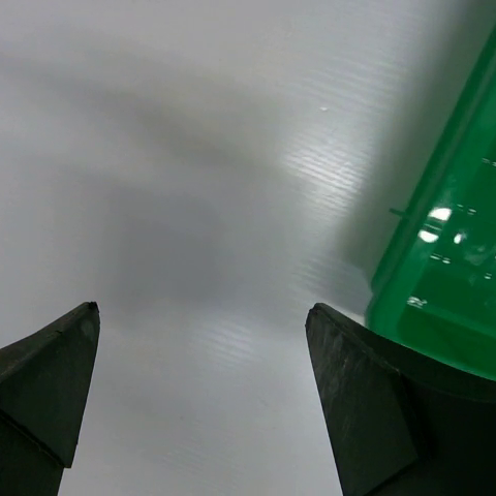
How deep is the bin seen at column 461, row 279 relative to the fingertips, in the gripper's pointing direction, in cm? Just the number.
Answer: 5.6
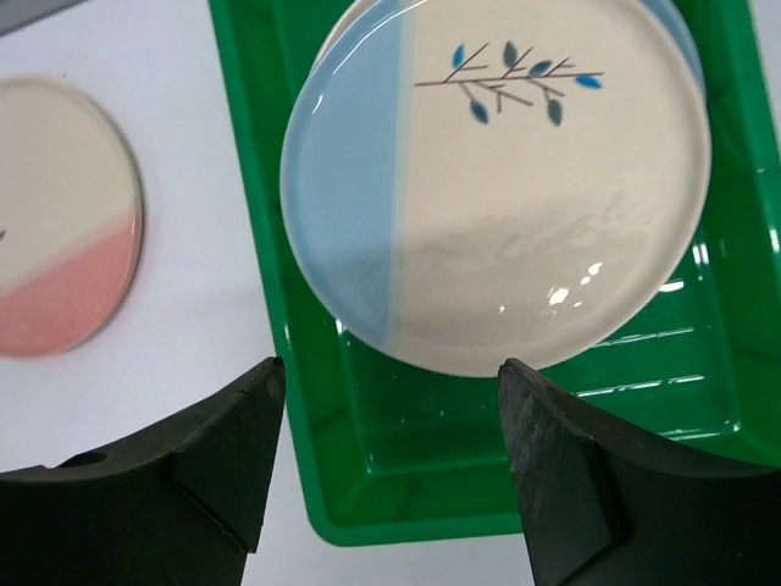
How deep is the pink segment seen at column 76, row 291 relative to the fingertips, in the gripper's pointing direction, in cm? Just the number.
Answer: 15.2
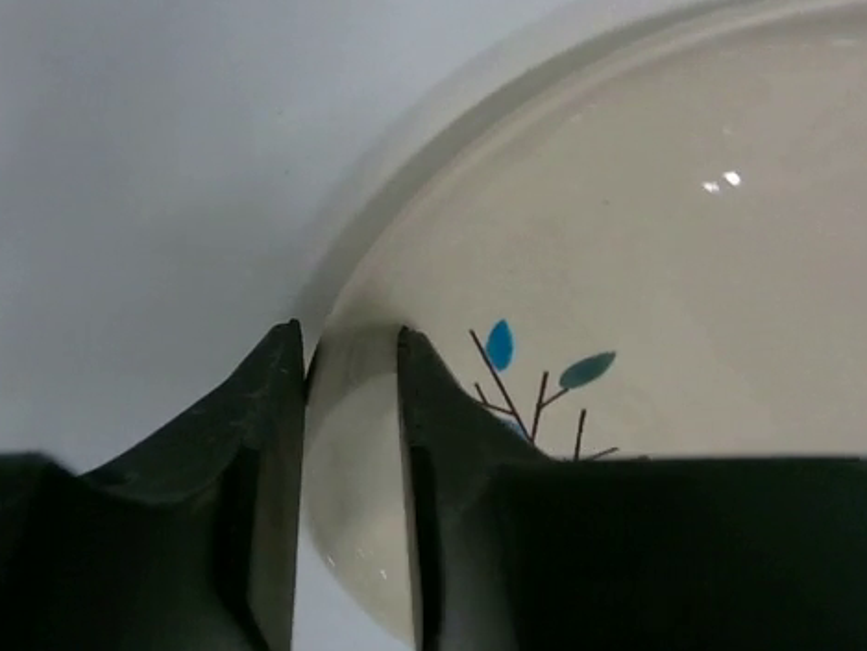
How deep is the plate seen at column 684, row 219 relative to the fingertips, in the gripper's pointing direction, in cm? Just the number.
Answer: 1.2
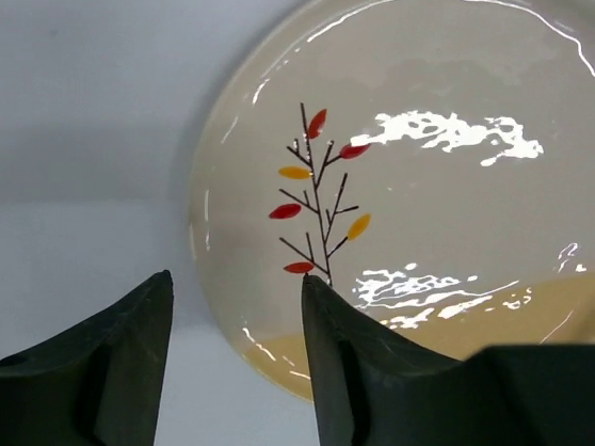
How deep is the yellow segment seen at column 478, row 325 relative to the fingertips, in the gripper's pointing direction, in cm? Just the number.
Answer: 1.3
